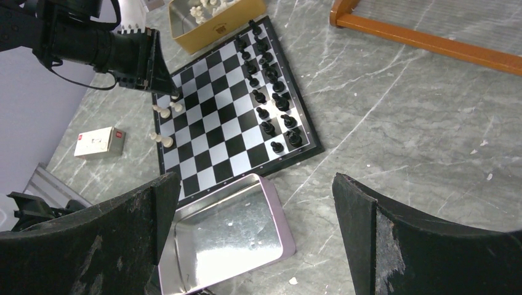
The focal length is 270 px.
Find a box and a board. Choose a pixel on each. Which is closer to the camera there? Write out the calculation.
Box: pixel (98, 142), depth ≈ 54.8 cm
Board: pixel (220, 150), depth ≈ 43.8 cm
Depths: 43.8 < 54.8
Closer: board
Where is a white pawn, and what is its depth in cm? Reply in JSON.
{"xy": [164, 112], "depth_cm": 50.7}
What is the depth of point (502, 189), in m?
0.288
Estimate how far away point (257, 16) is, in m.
0.516
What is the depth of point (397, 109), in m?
0.359
